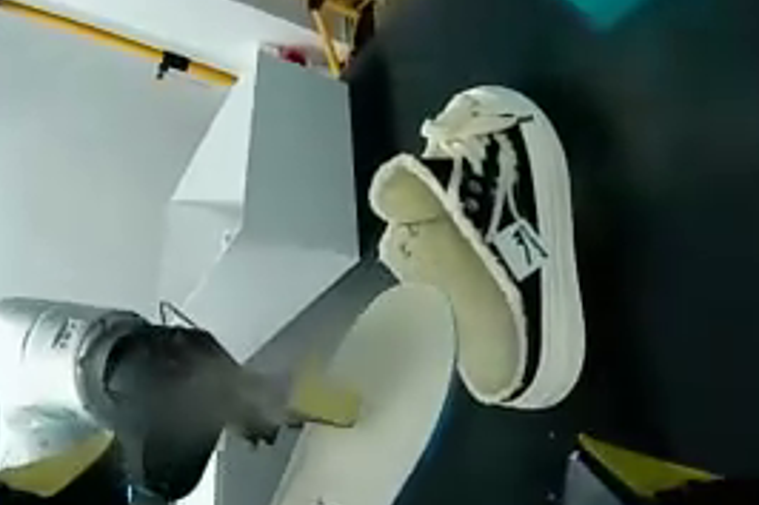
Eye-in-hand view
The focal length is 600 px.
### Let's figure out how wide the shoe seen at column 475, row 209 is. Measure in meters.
0.13 meters

